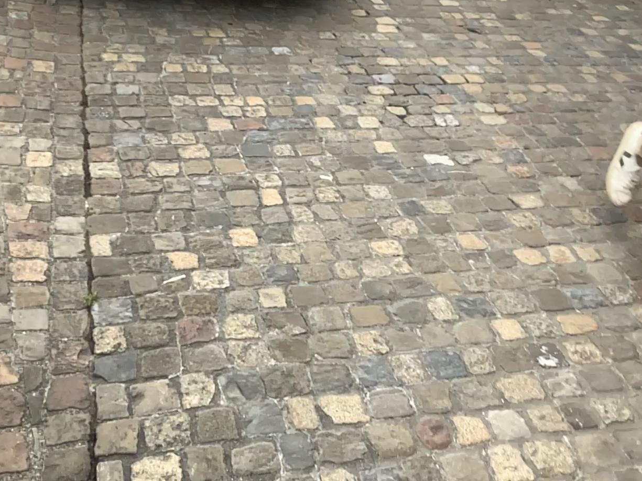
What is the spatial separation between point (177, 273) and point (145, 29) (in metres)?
1.83

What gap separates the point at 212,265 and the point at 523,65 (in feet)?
7.45

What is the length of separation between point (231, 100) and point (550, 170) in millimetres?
1221

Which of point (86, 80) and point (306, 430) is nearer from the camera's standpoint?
point (306, 430)

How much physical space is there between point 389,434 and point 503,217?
109 cm

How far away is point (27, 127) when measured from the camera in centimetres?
276

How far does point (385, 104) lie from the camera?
11.0ft

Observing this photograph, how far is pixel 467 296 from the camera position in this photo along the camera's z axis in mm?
2310

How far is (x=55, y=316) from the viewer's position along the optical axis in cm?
202

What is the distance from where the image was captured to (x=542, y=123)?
11.1ft

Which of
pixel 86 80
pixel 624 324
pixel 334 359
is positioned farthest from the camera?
pixel 86 80

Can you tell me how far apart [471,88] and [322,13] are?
1.00m

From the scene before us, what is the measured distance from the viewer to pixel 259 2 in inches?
167

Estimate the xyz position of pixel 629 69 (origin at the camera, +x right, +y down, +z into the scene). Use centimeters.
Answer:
(153, -85, 414)

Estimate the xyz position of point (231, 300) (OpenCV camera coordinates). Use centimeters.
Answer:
(-23, 16, 217)

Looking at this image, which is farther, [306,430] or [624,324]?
[624,324]

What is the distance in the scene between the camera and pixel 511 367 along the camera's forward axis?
2.08 meters

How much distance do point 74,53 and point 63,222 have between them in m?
1.26

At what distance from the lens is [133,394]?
185 centimetres

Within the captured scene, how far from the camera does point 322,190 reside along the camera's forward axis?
8.85ft

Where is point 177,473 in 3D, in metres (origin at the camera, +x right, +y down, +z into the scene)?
(-0.29, 0.47, 1.68)

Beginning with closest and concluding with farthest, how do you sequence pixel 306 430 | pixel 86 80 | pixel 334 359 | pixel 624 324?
pixel 306 430
pixel 334 359
pixel 624 324
pixel 86 80

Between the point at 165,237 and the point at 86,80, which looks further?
the point at 86,80
